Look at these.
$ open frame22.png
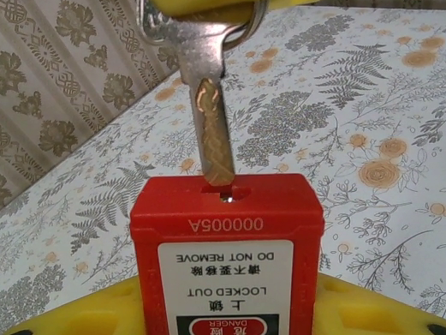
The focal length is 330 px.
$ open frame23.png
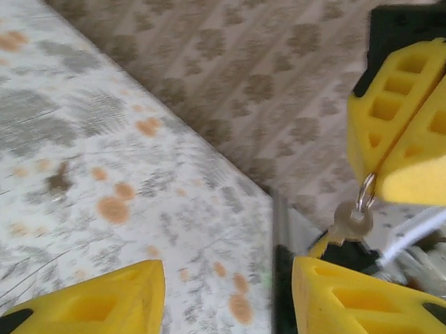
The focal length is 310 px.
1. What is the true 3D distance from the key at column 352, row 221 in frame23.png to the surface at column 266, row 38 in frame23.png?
Best guess: 59.1 centimeters.
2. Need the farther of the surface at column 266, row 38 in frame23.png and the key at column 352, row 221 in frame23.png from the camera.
The surface at column 266, row 38 in frame23.png is farther.
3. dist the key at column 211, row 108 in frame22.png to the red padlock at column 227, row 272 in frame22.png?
Around 3.4 centimeters.
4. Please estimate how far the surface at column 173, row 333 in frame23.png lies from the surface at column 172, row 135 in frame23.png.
~37.2 centimeters
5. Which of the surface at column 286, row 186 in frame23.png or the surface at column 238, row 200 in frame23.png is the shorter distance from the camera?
Should be the surface at column 238, row 200 in frame23.png.
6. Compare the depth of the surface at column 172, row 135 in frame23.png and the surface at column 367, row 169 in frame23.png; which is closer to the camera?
Looks like the surface at column 367, row 169 in frame23.png.
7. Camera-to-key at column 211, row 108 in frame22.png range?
Looks like 6.9 centimeters.
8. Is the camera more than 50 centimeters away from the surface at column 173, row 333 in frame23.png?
Nope
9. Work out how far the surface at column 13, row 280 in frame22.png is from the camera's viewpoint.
Approximately 41.4 centimeters.
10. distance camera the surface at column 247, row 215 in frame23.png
It's about 59.2 centimeters away.
